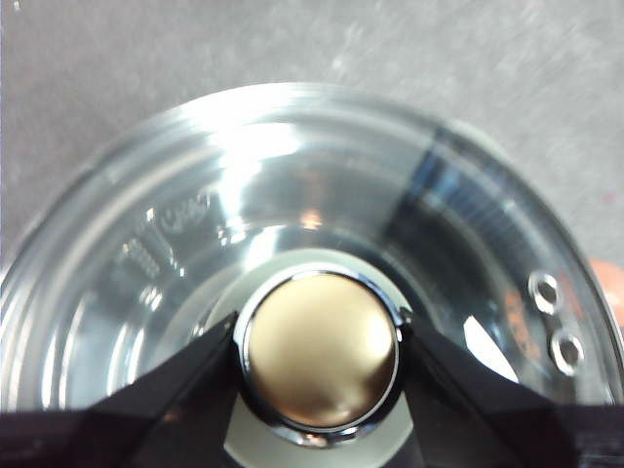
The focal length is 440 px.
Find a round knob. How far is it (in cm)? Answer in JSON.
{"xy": [322, 335], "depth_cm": 10.4}
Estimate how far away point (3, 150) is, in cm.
35.3
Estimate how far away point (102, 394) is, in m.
0.20
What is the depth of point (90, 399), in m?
0.20
